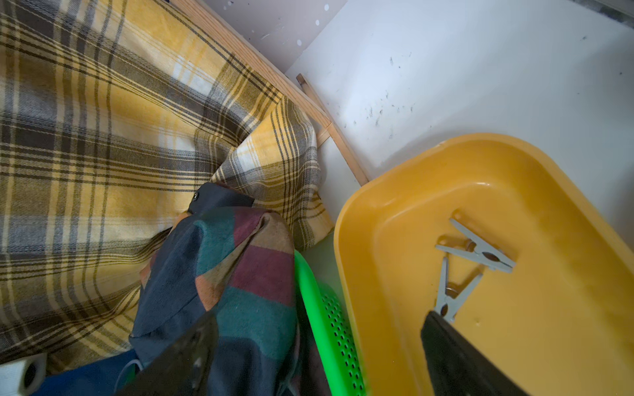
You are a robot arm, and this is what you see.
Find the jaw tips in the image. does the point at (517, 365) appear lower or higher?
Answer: lower
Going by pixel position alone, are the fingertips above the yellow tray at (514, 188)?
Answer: no
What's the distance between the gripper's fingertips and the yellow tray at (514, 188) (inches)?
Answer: 8
